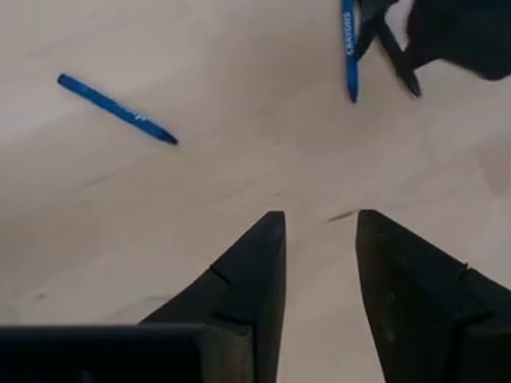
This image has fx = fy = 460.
Q1. Is 6 inches more than the distance from the fingertips to the crayons at 121,111?
A1. no

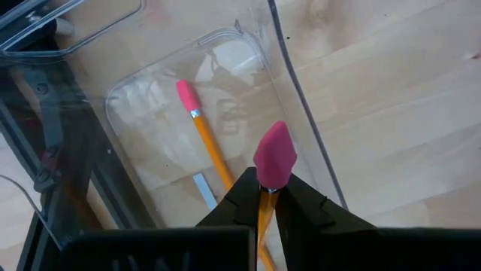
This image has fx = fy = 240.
Q2. Is 8 inches more than the distance from the fingertips to the bin at 136,98?
A2. yes

